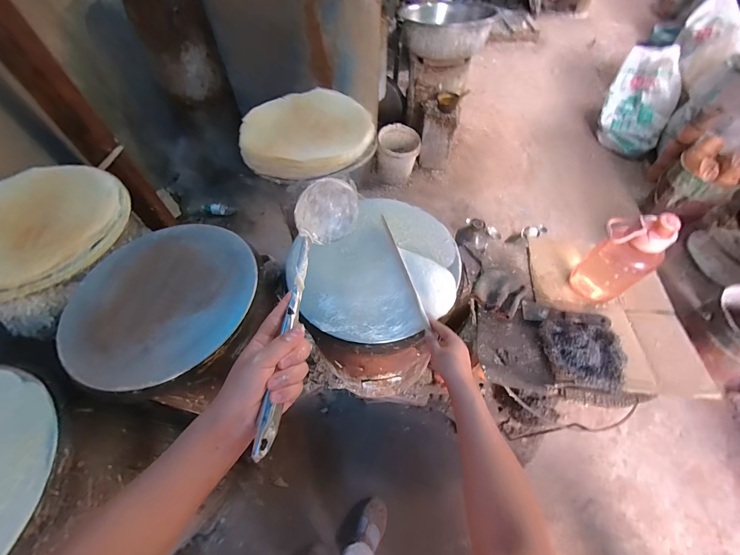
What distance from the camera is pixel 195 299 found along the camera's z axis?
24.51 inches

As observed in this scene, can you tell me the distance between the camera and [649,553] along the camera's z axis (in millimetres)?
1055

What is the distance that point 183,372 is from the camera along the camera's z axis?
55.6 cm

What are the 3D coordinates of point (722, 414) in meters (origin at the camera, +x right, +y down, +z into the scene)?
(1.446, 0.564, 1.283)

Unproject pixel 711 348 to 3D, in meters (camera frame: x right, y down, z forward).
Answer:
(1.387, 0.290, 1.269)

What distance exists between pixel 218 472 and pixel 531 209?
212.6 centimetres

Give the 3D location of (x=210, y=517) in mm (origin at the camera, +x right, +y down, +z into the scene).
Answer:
(-498, 751, 976)

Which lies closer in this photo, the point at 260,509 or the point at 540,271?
the point at 540,271

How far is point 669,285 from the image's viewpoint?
1639 mm

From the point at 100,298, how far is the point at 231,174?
1650 millimetres

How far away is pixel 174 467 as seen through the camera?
0.288 m

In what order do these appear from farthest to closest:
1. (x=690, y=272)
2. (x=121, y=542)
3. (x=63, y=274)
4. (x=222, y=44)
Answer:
1. (x=690, y=272)
2. (x=222, y=44)
3. (x=63, y=274)
4. (x=121, y=542)

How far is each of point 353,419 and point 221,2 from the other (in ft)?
6.075

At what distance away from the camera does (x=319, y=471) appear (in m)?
1.229

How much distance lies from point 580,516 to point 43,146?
2.532 metres

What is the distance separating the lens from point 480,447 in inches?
15.43

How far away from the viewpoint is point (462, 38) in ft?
5.619

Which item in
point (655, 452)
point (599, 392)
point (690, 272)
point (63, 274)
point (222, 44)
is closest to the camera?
point (599, 392)

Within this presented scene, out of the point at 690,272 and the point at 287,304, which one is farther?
the point at 690,272

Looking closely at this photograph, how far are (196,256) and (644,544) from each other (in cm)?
167.9

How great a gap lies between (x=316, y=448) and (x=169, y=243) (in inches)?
38.76

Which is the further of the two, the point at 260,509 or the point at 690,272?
the point at 690,272

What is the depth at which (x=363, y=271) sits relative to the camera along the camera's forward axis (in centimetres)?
66.1
